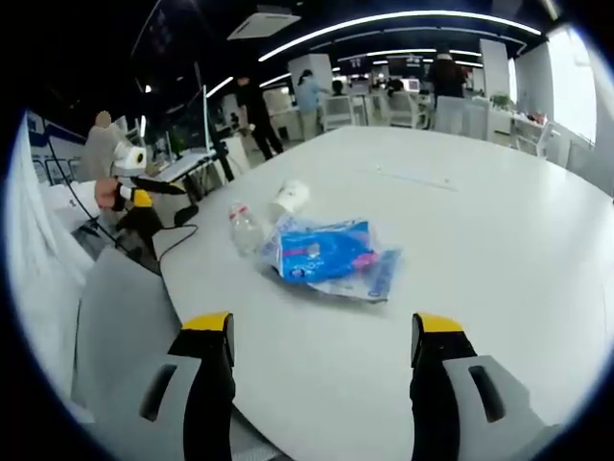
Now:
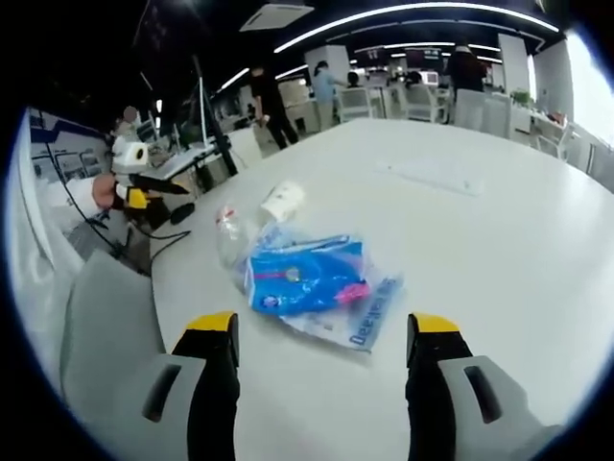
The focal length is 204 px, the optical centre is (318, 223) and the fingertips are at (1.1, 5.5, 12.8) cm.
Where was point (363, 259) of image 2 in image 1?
[369, 234]
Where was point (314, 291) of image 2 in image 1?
[333, 261]
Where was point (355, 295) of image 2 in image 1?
[367, 262]
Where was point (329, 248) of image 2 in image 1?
[341, 228]
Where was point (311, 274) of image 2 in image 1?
[329, 249]
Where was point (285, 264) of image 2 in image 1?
[309, 241]
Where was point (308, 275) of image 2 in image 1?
[327, 249]
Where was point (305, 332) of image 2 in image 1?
[330, 293]
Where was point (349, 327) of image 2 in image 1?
[366, 286]
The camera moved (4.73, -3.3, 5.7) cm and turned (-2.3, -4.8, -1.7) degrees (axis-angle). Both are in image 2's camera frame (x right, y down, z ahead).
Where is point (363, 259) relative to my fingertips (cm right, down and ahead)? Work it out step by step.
In image 1: (369, 234)
Lens distortion: small
Without the rotation = (369, 234) rotated by (2.3, 4.8, 1.7) degrees = (387, 228)
Shift in y = 228 - 259 = -31 px
Pixels from centre = 228 - 223 = 5 px
Depth = (focal length * move down - pixels from centre * move ahead) / shift = (204 * (-3.3) - 5 * 5.7) / (-31) = (-673.2 - 28.5) / (-31) = -701.7 / (-31) = 22.6 cm
Right of the camera: about 5.1 cm
Down from the camera: about 4.1 cm
From the fingertips = (right, down, depth) - fingertips = (5.1, 4.1, 22.6) - (1.1, 5.5, 12.8) = (4.0, -1.4, 9.8) cm
Is that point where the fingertips would close? no
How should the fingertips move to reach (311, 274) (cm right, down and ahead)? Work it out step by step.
In image 1: (329, 249)
Lens distortion: small
Without the rotation = (329, 249) rotated by (2.3, 4.8, 1.7) degrees = (346, 241)
Shift in x = 346 - 311 = 35 px
Pixels from centre = 346 - 318 = 28 px
Depth = (focal length * move right - pixels from centre * move ahead) / shift = (204 * 4.73 - 28 * 5.7) / 35 = (964.92 - 159.6) / 35 = 805.32 / 35 = 23.0 cm
Right of the camera = (x - centre x) * depth / focal length = (311 - 318) * 23.0 / 204 = -0.8 cm
Down from the camera = (y - centre y) * depth / focal length = (274 - 223) * 23.0 / 204 = 5.8 cm
From the fingertips = (right, down, depth) - fingertips = (-0.8, 5.8, 23.0) - (1.1, 5.5, 12.8) = (-1.9, 0.3, 10.2) cm
Is that point where the fingertips would close? no
